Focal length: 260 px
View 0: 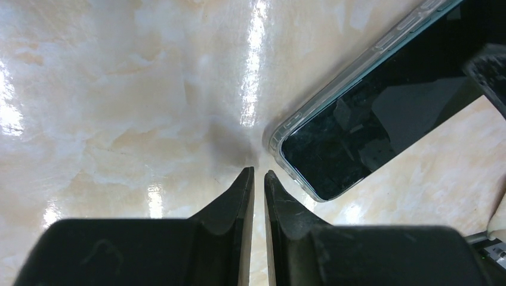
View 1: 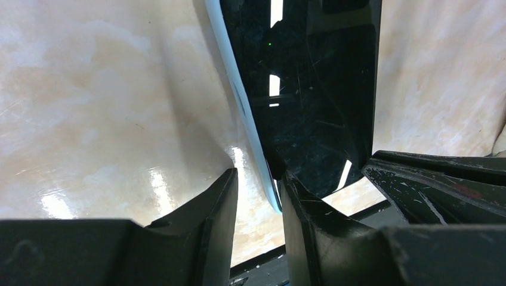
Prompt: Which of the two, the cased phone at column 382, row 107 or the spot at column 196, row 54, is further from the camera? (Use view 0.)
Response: The cased phone at column 382, row 107

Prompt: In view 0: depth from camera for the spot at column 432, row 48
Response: 13.7 cm

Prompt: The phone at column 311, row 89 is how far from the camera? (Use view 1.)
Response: 12.6 cm

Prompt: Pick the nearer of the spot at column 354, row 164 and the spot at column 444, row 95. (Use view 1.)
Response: The spot at column 354, row 164

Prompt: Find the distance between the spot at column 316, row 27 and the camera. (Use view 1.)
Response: 11.1 cm

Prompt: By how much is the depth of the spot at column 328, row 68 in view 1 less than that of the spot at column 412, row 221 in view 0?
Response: 14.8 cm

